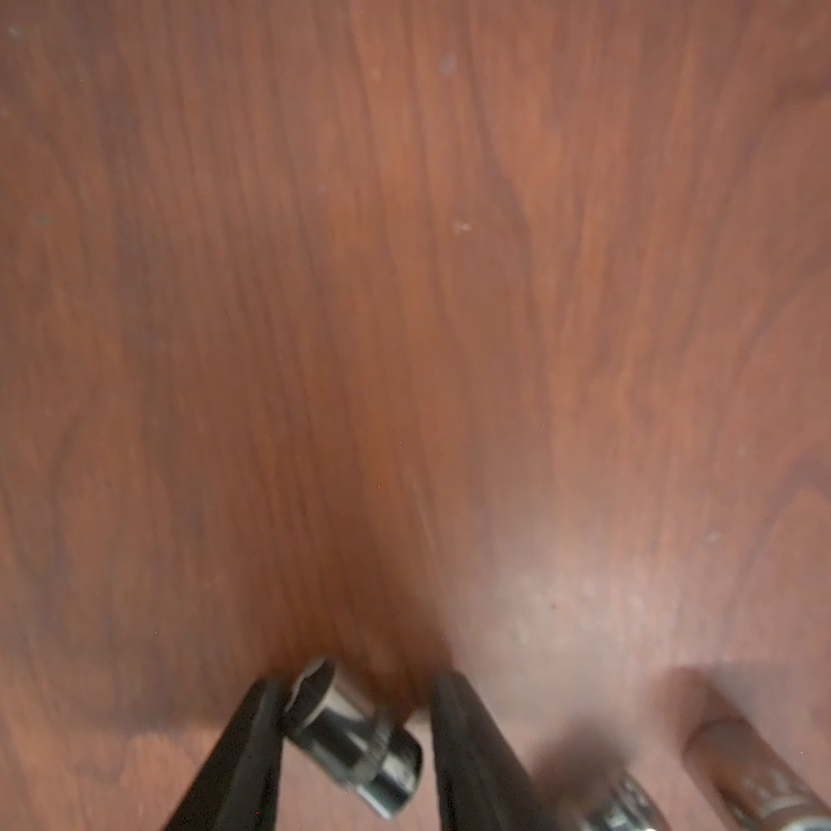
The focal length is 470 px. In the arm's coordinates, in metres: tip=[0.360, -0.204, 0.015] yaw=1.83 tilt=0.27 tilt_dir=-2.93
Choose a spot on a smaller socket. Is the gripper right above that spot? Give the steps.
Smaller socket: at (347, 734)
Going straight down, the gripper lands at: (363, 690)
Gap right in the image ~ -0.003 m
Gap up in the image ~ 0.001 m
Image right, in the arm's axes = (cos(yaw), sin(yaw)) = (cos(1.83), sin(1.83)) = (-0.256, 0.967)
Image up, in the arm's axes = (-sin(yaw), cos(yaw)) = (-0.967, -0.256)
Move = gap right * image right + gap up * image up = -0.003 * (-0.256, 0.967) + 0.001 * (-0.967, -0.256) = (0.000, -0.003) m
Target = tip + move = (0.360, -0.204) + (0.000, -0.003) = (0.360, -0.207) m
Length of the move = sqrt(0.000**2 + (-0.003)**2) = 0.003 m
Lined up (within 0.02 m)? 0.003 < 0.02, so yes
